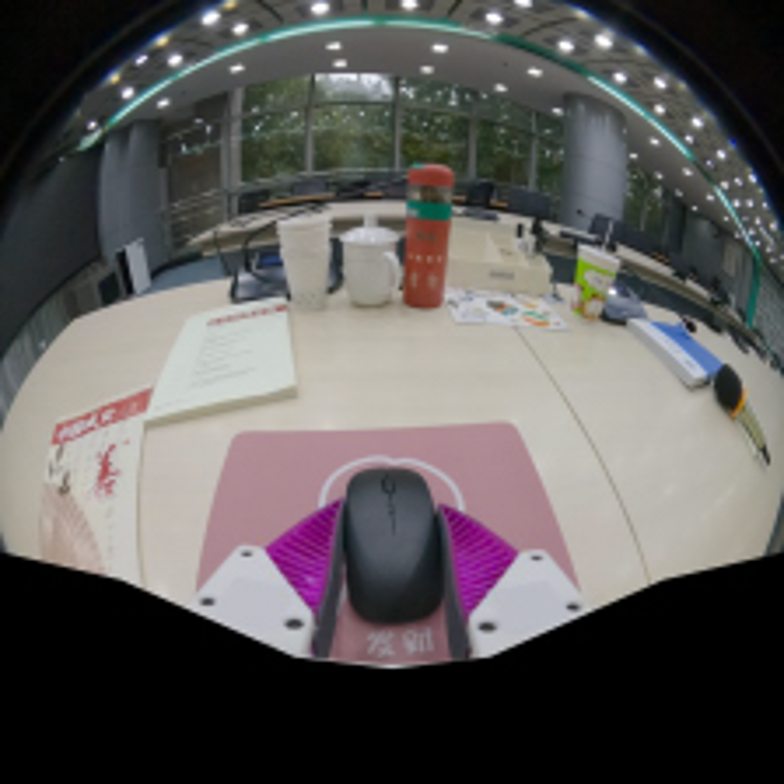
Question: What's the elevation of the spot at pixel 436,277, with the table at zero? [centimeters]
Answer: Approximately 5.3 centimetres.

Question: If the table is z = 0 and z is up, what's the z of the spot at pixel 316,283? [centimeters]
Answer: Approximately 4.4 centimetres.

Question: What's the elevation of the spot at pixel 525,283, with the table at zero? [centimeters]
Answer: Approximately 2.2 centimetres.

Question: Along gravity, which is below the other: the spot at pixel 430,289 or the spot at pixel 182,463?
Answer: The spot at pixel 182,463.

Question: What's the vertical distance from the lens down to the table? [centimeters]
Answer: Approximately 20.1 centimetres.

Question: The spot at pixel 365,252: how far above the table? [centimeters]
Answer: Approximately 9.2 centimetres.

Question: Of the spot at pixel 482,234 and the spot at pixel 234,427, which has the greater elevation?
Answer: The spot at pixel 482,234.

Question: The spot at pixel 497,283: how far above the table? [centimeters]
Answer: Approximately 1.7 centimetres.

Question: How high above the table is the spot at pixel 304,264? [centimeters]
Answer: Approximately 7.6 centimetres.

